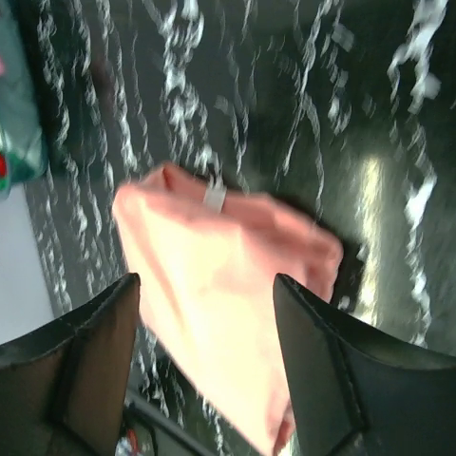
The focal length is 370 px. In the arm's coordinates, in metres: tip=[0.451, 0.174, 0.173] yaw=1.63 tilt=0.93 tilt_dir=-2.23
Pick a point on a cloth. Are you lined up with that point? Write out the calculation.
Cloth: pixel (207, 263)
Spot straight below the gripper: (371, 208)
Offset right in the picture ≈ -0.116 m
Offset up in the picture ≈ -0.061 m
Picture right, in the arm's axes = (cos(yaw), sin(yaw)) = (cos(1.63), sin(1.63)) = (-0.059, 0.998)
Picture up, in the arm's axes = (-sin(yaw), cos(yaw)) = (-0.998, -0.059)
Move = offset right · picture right + offset up · picture up = -0.116 · (-0.059, 0.998) + (-0.061) · (-0.998, -0.059) = (0.068, -0.112) m
Target = tip + move = (0.451, 0.174) + (0.068, -0.112) = (0.519, 0.062) m
Distance to move = √(0.068² + (-0.112)²) = 0.131 m
Lined up (within 0.02 m)? 0.131 ≥ 0.02, so no
